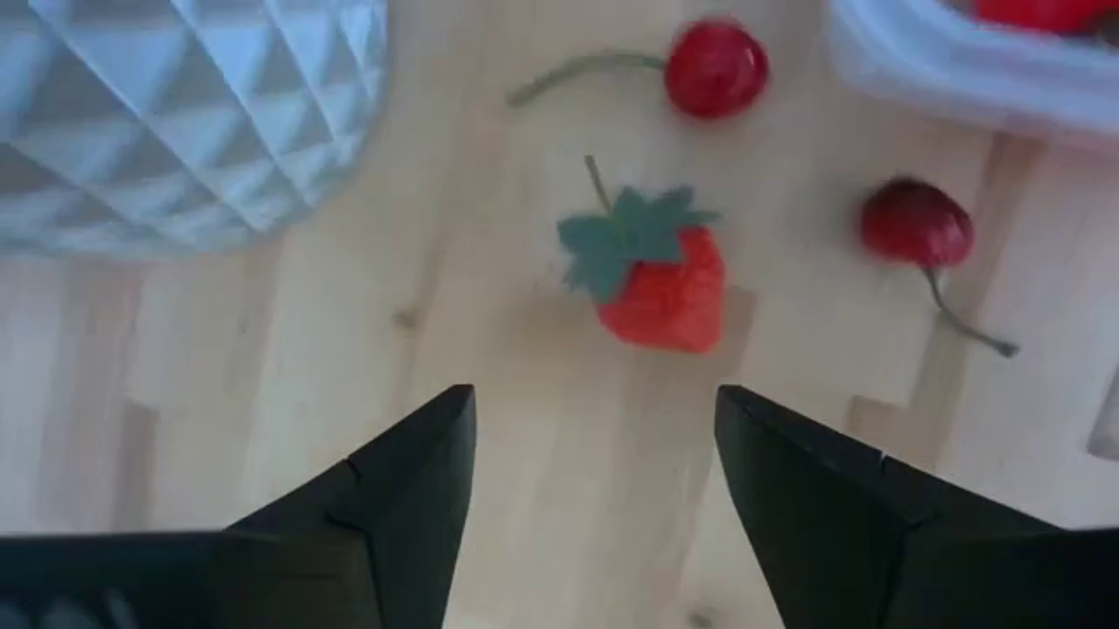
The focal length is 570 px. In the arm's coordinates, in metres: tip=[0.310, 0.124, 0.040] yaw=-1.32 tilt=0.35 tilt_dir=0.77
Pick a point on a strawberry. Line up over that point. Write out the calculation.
Strawberry: at (647, 268)
Going straight down, the gripper lands at: (628, 370)
Gap right in the picture ≈ 0.005 m
Gap up in the picture ≈ 0.028 m
Picture right, in the arm's axes = (cos(yaw), sin(yaw)) = (cos(-1.32), sin(-1.32)) = (0.248, -0.969)
Picture up, in the arm's axes = (-sin(yaw), cos(yaw)) = (0.969, 0.248)
Move = gap right × picture right + gap up × picture up = 0.005 × (0.248, -0.969) + 0.028 × (0.969, 0.248) = (0.028, 0.002) m
Goal = tip + move = (0.310, 0.124) + (0.028, 0.002) = (0.338, 0.126) m
Length of the move = √(0.028² + 0.002²) = 0.028 m
Lined up already (within 0.02 m)? 0.028 ≥ 0.02, so no
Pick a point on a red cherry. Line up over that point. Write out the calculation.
Red cherry: at (717, 70)
Going straight down, the gripper lands at: (628, 370)
Gap right in the picture ≈ 0.021 m
Gap up in the picture ≈ 0.072 m
Picture right, in the arm's axes = (cos(yaw), sin(yaw)) = (cos(-1.32), sin(-1.32)) = (0.248, -0.969)
Picture up, in the arm's axes = (-sin(yaw), cos(yaw)) = (0.969, 0.248)
Move = gap right × picture right + gap up × picture up = 0.021 × (0.248, -0.969) + 0.072 × (0.969, 0.248) = (0.075, -0.002) m
Goal = tip + move = (0.310, 0.124) + (0.075, -0.002) = (0.385, 0.122) m
Length of the move = √(0.075² + (-0.002)²) = 0.075 m
Lined up already (within 0.02 m)? 0.075 ≥ 0.02, so no
